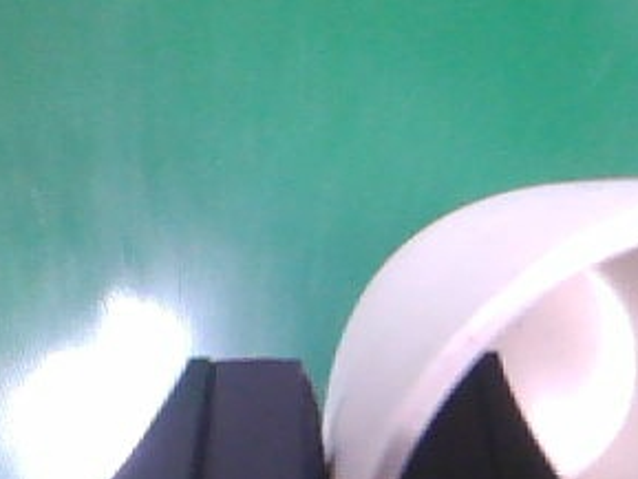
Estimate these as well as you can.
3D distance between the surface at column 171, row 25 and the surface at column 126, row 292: 0.080 meters
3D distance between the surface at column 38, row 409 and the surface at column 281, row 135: 0.100 meters
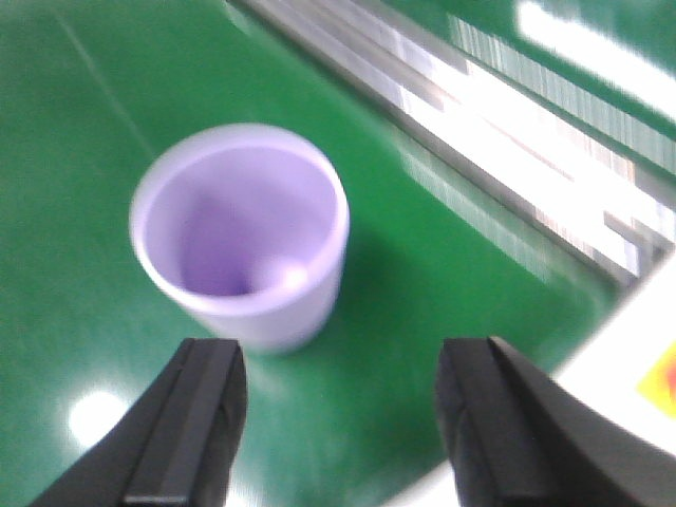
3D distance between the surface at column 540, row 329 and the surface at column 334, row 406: 0.107 meters
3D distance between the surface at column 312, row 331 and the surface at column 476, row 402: 0.166 meters
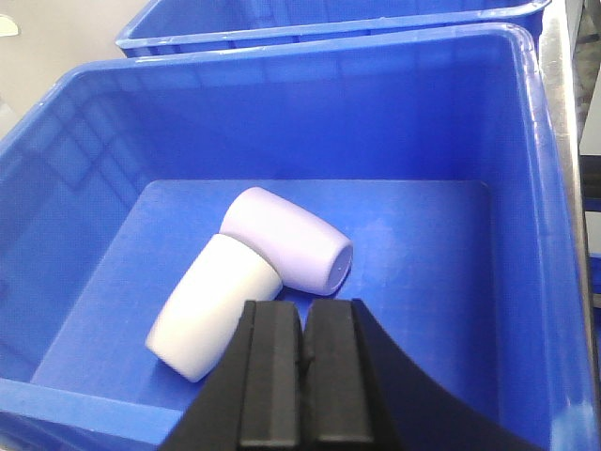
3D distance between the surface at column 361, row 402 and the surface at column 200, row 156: 0.463 meters
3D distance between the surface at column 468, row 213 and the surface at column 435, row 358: 0.144 meters
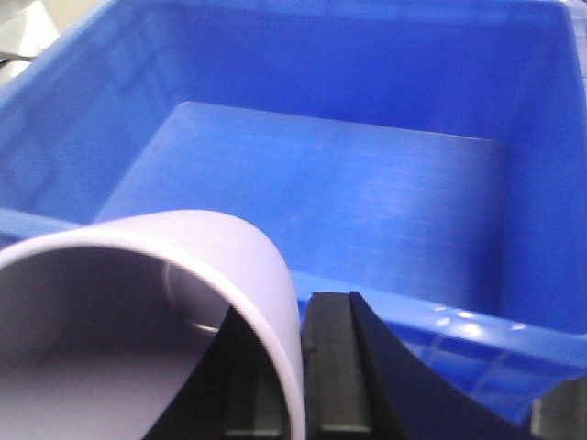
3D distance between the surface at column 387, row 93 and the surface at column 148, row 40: 0.258 meters
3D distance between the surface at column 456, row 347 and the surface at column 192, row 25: 0.418 meters
